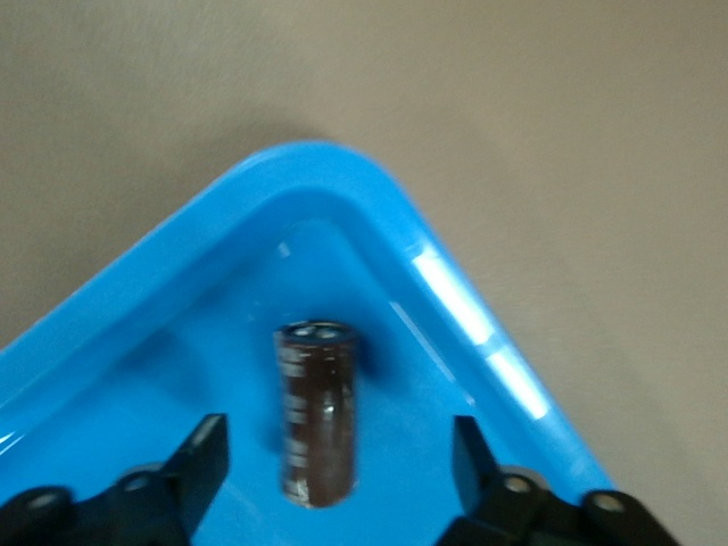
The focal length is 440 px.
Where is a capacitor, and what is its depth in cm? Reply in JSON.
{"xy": [317, 412], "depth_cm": 14.1}
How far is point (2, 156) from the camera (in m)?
0.147
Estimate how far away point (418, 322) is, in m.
0.168
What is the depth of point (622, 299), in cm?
18.1
